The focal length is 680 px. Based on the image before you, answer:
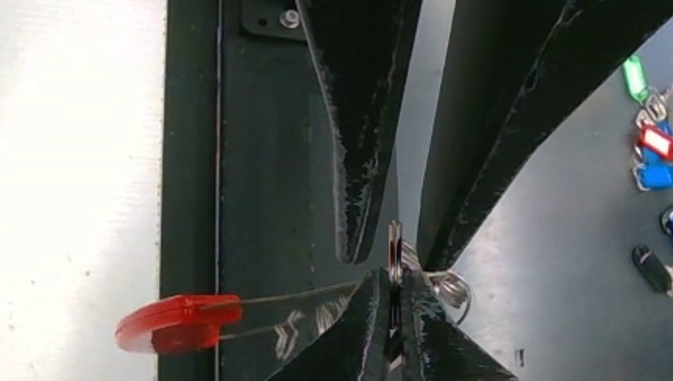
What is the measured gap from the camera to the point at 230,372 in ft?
1.42

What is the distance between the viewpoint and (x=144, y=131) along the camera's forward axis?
452mm

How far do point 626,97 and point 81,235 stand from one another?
479 mm

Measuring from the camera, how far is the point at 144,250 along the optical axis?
1.421 ft

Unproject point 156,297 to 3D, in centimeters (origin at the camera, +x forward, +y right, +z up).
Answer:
(42.9, -10.9, -6.6)

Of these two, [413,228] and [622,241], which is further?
[622,241]

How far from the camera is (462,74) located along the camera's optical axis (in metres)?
0.12

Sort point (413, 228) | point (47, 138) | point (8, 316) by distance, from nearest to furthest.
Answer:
point (8, 316) < point (47, 138) < point (413, 228)

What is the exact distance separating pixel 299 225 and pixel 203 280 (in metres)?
0.07

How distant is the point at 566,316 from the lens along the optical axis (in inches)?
20.76

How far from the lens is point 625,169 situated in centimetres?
59.1

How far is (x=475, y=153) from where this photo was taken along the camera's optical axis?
0.11 meters

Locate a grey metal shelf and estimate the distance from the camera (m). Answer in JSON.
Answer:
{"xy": [583, 338], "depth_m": 0.528}

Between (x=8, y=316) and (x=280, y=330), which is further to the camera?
(x=280, y=330)

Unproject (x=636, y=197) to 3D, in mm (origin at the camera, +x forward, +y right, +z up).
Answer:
(588, 271, -6)

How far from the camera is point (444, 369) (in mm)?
87

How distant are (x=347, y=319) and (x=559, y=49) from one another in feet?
0.18

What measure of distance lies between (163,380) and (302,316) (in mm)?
94
